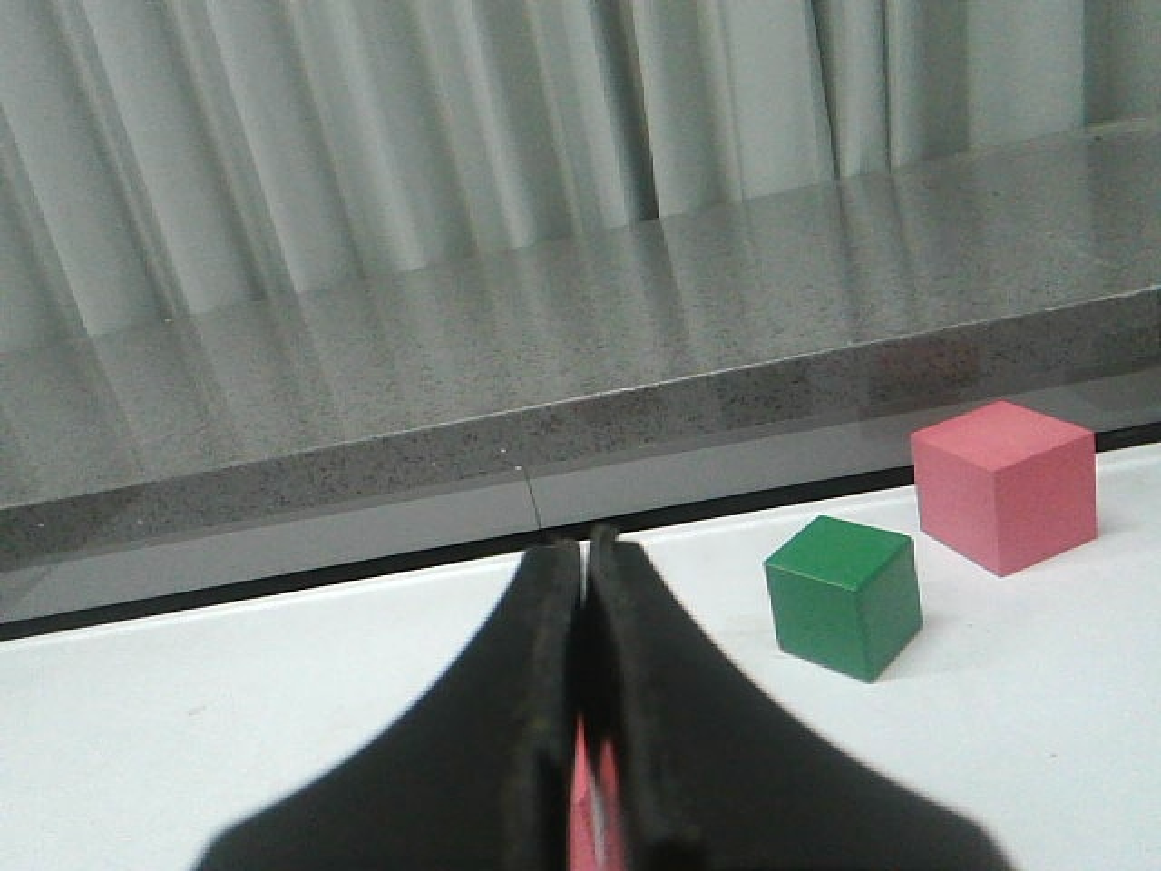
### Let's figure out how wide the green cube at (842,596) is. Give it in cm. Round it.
roughly 7cm

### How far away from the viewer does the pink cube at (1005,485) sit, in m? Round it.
Close to 0.43m.

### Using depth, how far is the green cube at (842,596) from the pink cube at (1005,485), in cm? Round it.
Close to 11cm.

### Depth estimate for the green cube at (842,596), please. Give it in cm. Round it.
I'd say 39cm.

